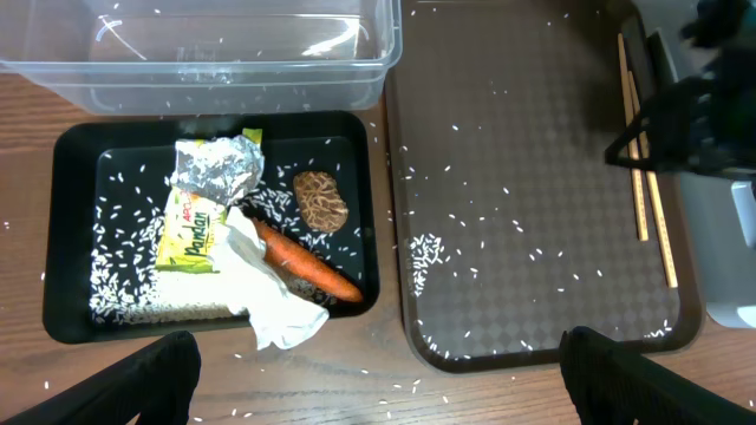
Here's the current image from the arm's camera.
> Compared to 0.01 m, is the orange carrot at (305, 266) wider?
Yes
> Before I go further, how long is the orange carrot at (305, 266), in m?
0.104
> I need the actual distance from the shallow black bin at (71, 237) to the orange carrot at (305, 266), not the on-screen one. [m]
0.207
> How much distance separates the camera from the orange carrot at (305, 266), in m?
0.340
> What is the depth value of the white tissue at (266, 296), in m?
0.291
